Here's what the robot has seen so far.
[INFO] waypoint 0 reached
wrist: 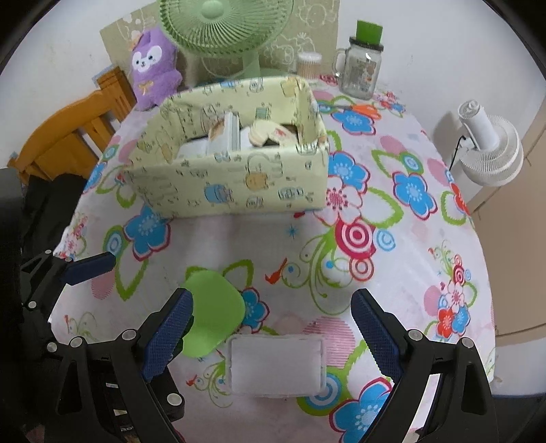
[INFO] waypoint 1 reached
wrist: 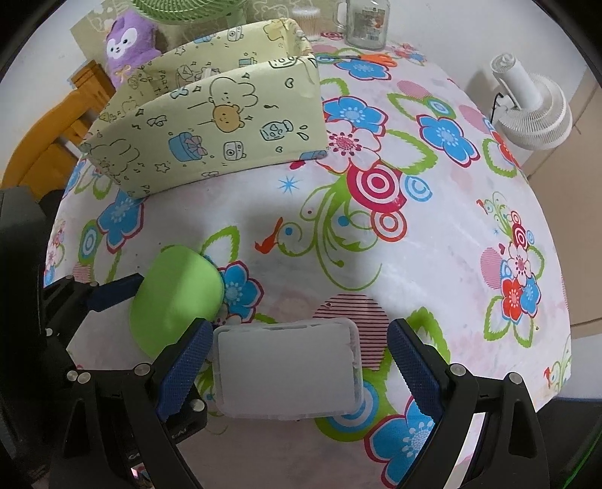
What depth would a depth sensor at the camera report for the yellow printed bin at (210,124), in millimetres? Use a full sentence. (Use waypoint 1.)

The depth of the yellow printed bin at (210,124) is 133 millimeters.

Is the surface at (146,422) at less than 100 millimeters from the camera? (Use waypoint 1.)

Yep

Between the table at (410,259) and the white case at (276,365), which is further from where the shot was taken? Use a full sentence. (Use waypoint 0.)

Of the white case at (276,365) and the table at (410,259), the one with the larger depth is the table.

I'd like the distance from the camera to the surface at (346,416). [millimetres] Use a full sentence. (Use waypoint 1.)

From the lens, the surface at (346,416) is about 127 millimeters away.

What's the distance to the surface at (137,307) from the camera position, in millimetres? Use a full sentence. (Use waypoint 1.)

The image puts the surface at (137,307) at a depth of 150 millimeters.

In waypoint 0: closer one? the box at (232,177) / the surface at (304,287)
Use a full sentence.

Of the box at (232,177) and the surface at (304,287), nearest the camera position is the box at (232,177).

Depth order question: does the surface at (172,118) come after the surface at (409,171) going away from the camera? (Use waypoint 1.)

Nope

